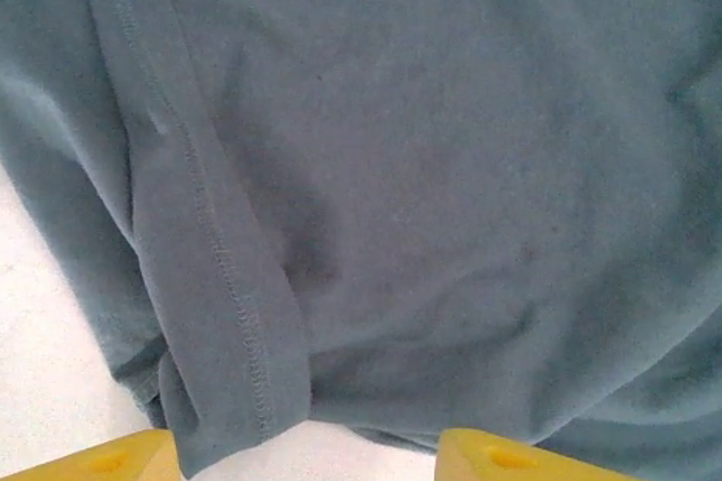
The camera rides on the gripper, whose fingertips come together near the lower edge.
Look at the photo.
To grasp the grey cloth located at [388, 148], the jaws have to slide right.
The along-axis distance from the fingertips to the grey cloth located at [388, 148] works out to 16.2 cm.
